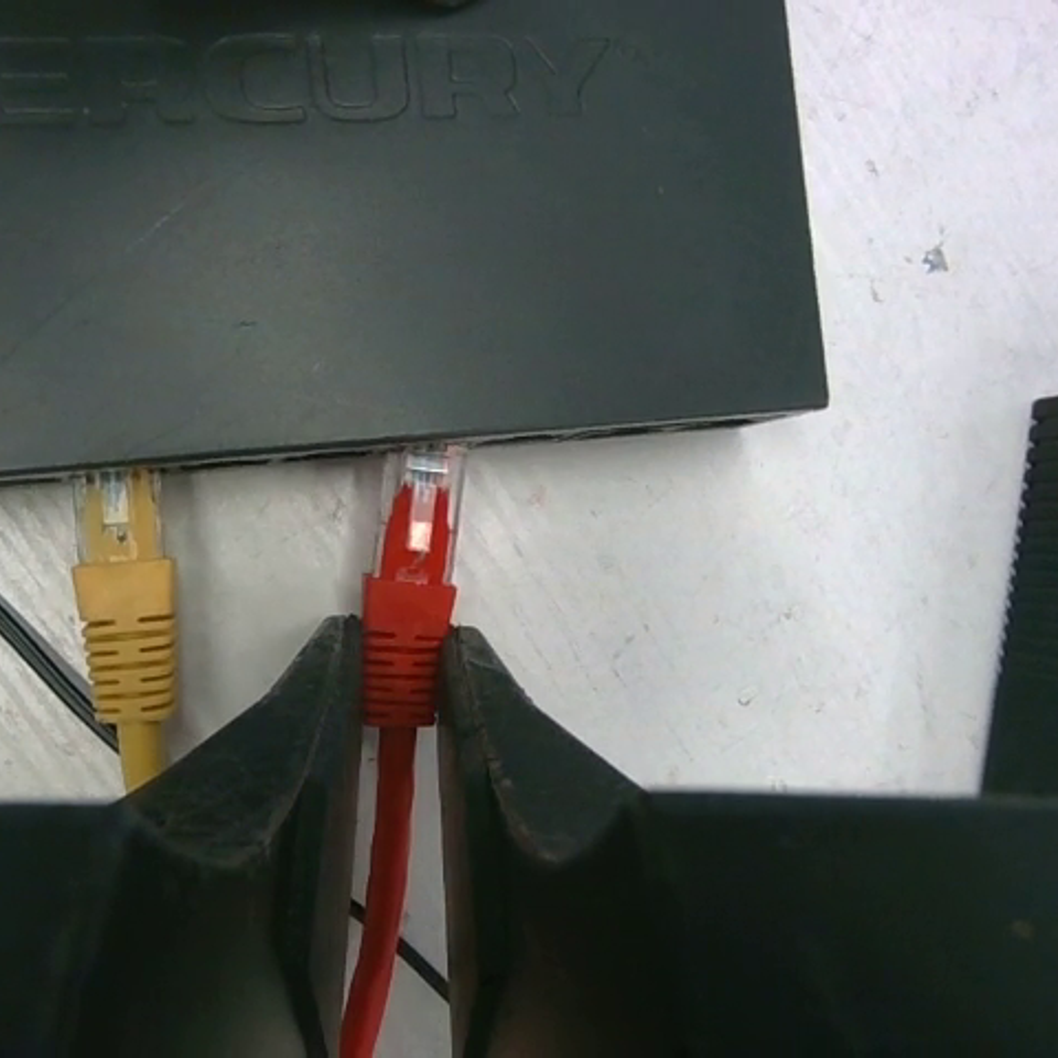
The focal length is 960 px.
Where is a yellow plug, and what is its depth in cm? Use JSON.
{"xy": [124, 607], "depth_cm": 13.3}
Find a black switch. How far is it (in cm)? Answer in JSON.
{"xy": [199, 245], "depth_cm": 12.4}
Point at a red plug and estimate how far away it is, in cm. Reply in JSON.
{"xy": [406, 607], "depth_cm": 13.9}
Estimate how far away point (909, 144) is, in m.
0.17
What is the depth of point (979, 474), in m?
0.17
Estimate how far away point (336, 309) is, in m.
0.13
